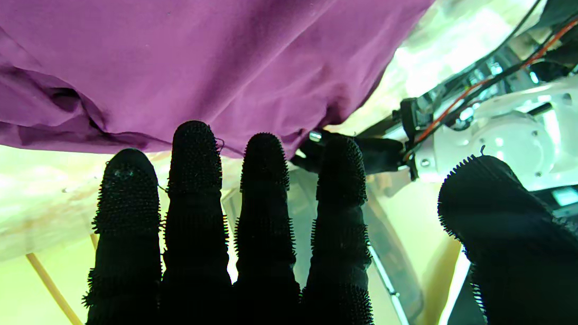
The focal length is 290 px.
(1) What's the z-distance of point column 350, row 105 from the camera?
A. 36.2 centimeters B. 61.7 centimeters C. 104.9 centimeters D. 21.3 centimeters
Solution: A
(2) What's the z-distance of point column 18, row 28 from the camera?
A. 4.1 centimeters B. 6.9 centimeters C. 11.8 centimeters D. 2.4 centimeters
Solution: C
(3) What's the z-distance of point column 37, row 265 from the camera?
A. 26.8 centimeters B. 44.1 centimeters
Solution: B
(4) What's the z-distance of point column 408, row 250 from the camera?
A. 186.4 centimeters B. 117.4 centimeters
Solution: A
